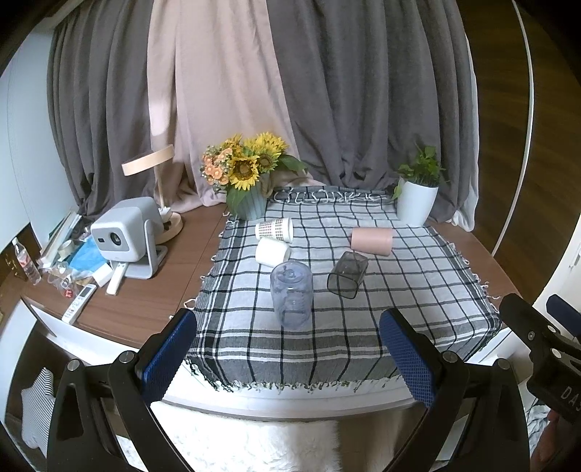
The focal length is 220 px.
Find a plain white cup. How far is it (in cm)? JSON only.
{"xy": [273, 253], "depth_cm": 50.2}
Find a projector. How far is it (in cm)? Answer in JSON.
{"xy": [124, 235], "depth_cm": 40.8}
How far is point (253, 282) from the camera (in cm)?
49.6
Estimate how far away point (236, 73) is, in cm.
54.2
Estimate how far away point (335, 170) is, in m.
0.762
